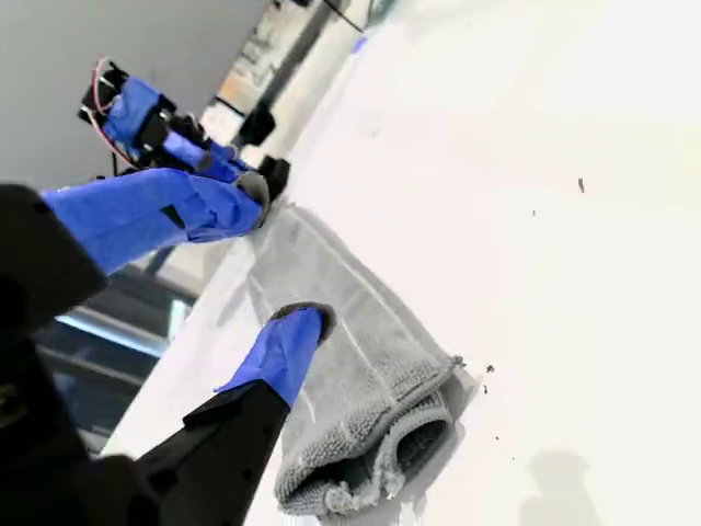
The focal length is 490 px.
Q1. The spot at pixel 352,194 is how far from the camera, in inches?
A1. Maybe 17.4 inches.

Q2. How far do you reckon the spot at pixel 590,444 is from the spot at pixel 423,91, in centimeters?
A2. 33.6 centimeters

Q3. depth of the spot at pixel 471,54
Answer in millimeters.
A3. Roughly 384 millimeters from the viewpoint.

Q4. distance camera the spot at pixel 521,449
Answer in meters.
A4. It's about 0.180 meters away.

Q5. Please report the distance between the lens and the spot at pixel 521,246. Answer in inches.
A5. Somewhere near 9.2 inches.

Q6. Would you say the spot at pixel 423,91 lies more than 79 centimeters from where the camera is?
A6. no

